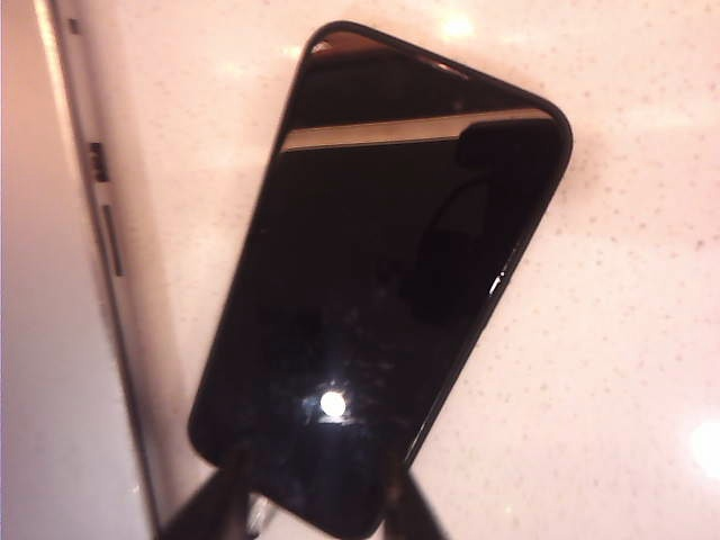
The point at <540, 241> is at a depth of 14.8 cm.
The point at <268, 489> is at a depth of 18.7 cm.
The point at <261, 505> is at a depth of 19.5 cm.
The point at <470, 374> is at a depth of 16.3 cm.
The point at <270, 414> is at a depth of 17.9 cm.
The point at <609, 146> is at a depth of 13.7 cm.
